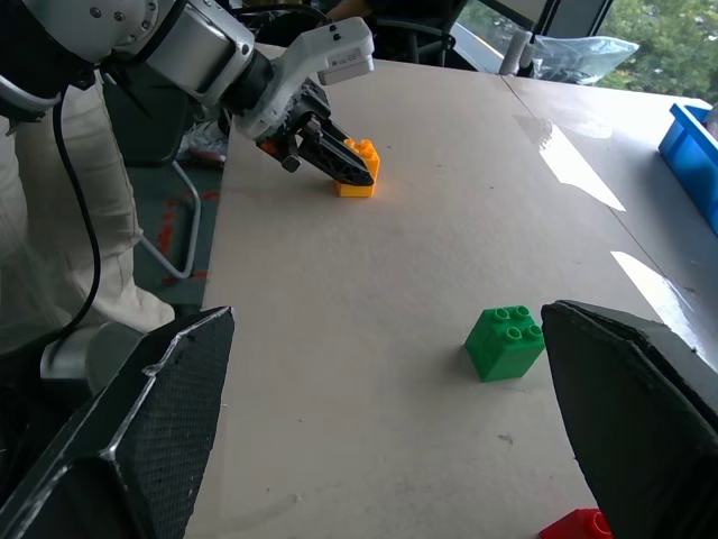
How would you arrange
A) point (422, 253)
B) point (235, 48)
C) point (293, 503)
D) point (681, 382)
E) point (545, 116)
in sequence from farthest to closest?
point (545, 116), point (422, 253), point (235, 48), point (293, 503), point (681, 382)

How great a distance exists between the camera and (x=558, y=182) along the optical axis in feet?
1.483

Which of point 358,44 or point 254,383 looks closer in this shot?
point 254,383

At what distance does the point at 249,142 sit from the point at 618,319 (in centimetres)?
39.1

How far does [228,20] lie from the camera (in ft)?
0.952

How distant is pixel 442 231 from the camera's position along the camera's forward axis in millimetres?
364

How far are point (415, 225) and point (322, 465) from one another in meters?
0.207

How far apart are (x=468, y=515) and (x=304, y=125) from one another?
0.270 meters

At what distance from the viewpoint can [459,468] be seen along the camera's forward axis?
0.228 meters

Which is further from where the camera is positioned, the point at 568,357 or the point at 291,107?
the point at 291,107

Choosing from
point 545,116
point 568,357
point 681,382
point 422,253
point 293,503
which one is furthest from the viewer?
point 545,116

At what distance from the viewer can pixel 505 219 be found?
39.0cm

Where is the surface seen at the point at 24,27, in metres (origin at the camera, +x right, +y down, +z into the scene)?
(-0.170, -0.123, 0.225)

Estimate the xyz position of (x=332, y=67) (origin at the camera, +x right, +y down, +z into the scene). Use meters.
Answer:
(-0.017, -0.141, 0.311)

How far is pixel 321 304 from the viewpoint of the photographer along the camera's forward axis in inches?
11.50

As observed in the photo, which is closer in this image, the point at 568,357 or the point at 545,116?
the point at 568,357

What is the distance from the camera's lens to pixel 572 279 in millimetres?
349

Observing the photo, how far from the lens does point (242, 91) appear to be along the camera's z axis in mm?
308

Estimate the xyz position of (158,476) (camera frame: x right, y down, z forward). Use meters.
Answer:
(-0.029, 0.030, 0.064)

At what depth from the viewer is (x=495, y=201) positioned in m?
0.407

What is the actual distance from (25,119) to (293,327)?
0.198 m

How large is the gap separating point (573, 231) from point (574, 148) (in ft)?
0.559

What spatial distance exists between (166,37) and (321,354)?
0.690 ft
